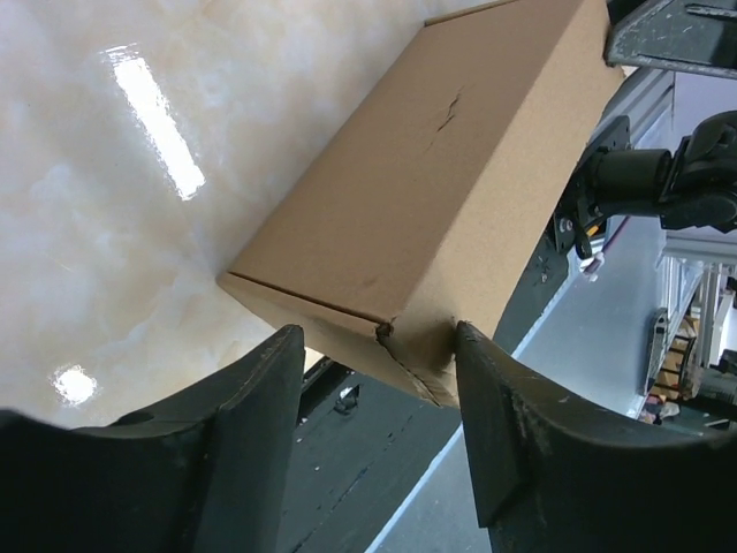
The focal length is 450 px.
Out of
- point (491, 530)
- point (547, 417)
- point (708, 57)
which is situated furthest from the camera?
point (708, 57)

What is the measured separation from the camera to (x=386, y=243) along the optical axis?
0.478 ft

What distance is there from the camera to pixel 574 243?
0.43 m

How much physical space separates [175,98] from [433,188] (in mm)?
98

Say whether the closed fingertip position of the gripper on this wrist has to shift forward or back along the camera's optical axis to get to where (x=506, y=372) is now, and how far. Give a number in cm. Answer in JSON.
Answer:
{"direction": "back", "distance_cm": 4.9}

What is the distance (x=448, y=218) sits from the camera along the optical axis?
140mm

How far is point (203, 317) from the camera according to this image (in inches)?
7.20

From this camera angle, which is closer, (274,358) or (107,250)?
(274,358)

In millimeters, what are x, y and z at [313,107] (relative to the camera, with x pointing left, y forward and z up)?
(27, 203, 77)

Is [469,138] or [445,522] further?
[445,522]

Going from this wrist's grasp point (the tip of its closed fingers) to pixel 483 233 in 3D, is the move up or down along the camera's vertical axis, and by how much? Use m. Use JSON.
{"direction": "up", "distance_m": 0.034}

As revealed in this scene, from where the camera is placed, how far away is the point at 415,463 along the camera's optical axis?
305mm

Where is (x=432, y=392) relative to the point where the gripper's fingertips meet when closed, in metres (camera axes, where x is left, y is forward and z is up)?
(-0.019, 0.003, -0.020)

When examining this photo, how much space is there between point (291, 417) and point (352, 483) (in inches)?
6.17

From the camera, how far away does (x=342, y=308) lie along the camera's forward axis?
5.43 inches

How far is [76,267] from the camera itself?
14.7 centimetres

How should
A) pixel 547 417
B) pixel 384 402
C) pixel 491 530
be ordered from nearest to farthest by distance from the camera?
pixel 547 417
pixel 491 530
pixel 384 402

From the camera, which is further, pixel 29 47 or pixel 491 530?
pixel 29 47

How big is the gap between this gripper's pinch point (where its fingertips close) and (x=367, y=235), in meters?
0.03

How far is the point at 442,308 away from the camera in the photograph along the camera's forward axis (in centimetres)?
14.0

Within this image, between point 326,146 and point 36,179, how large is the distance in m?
0.12

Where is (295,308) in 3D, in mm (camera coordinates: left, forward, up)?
(26, 151, -10)

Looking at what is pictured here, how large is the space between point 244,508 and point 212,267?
114mm

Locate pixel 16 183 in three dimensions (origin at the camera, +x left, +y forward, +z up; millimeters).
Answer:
(106, 132, 28)

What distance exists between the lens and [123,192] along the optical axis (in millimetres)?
153

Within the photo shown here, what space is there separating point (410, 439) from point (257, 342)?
14.2 cm
